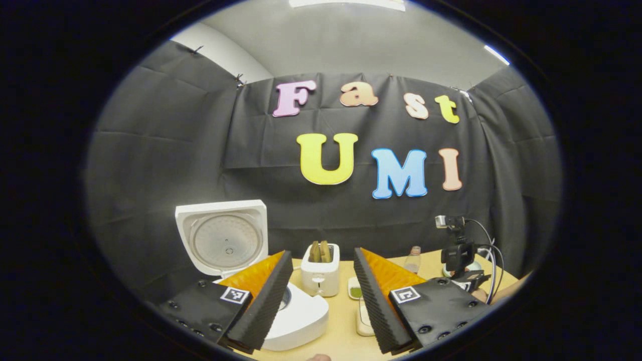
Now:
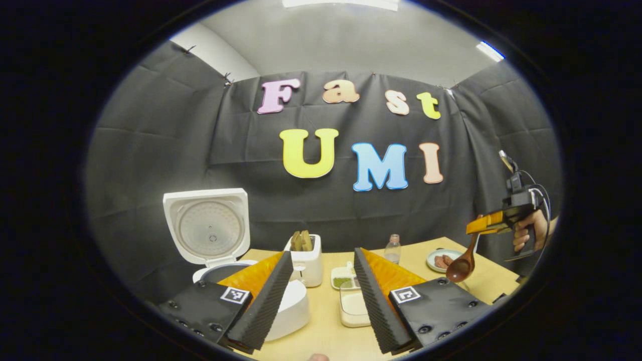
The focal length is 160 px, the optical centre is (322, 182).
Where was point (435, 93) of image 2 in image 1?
[452, 96]
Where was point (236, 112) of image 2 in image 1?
[250, 115]
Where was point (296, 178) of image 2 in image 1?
[314, 184]
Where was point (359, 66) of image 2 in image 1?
[374, 68]
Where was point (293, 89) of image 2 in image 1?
[309, 91]
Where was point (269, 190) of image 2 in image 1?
[286, 197]
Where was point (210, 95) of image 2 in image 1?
[223, 96]
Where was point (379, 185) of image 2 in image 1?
[398, 193]
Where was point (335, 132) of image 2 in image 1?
[354, 137]
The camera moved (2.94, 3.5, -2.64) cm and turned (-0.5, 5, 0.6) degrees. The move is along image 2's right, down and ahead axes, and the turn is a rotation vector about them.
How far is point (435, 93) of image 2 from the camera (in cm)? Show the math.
Match in image 1: (452, 96)
Lens distortion: too large to triangulate
Estimated depth: about 90.4 cm
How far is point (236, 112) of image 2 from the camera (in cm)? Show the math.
Match in image 1: (250, 115)
Lens distortion: too large to triangulate
Estimated depth: about 90.8 cm
